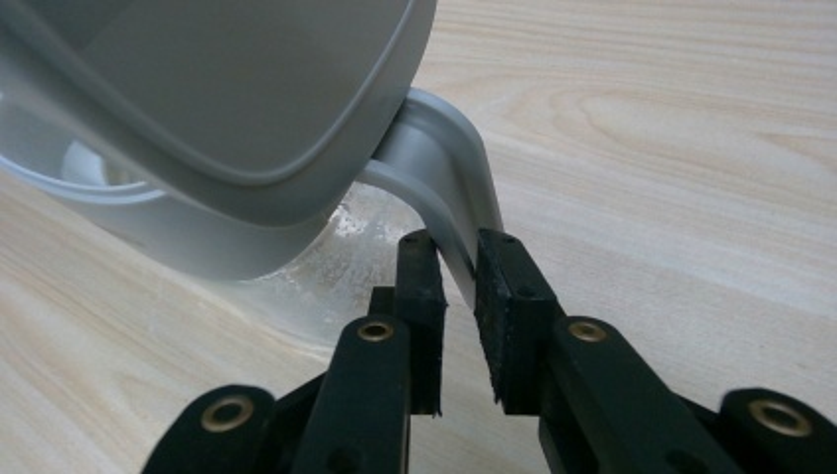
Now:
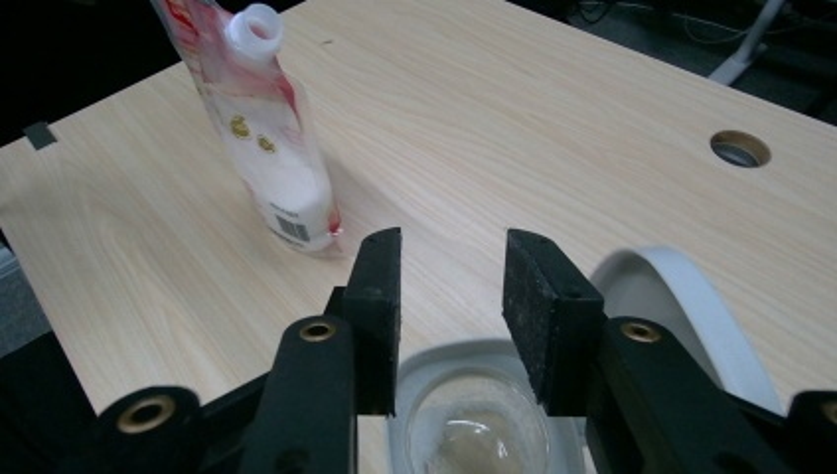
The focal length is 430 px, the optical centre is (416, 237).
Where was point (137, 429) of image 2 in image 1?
on the gripper
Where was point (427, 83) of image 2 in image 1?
out of view
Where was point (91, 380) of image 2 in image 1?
out of view
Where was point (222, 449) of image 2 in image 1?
on the gripper
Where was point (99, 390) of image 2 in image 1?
out of view
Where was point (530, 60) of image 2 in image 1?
out of view
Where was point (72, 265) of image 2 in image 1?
out of view
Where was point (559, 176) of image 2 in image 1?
out of view
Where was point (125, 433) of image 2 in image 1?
on the gripper
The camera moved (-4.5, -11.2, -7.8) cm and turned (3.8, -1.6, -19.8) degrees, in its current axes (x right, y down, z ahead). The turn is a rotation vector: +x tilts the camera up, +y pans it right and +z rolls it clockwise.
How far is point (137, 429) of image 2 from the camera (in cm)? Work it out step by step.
Match in image 1: it moves with the camera, so can't triangulate
Depth by eye ≈ 5.3 cm
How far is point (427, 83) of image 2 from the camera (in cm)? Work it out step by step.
Match in image 1: out of view, so can't triangulate
Depth by eye ≈ 46.1 cm
